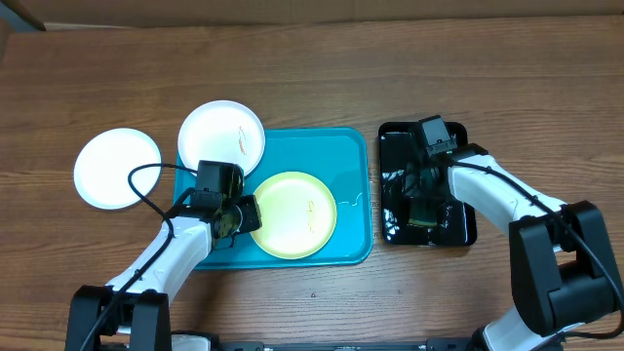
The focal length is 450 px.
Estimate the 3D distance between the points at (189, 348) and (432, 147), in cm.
47.6
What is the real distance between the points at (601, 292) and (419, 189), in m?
0.403
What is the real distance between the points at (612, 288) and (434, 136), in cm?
34.2
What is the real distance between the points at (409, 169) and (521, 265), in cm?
39.0
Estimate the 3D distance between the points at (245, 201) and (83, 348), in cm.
41.5
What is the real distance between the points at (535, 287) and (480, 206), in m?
0.155
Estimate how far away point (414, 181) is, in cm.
84.3
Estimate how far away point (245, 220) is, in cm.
81.4
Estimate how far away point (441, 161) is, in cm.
65.6
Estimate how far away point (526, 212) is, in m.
0.491
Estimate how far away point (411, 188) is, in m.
0.841
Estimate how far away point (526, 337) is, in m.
0.557
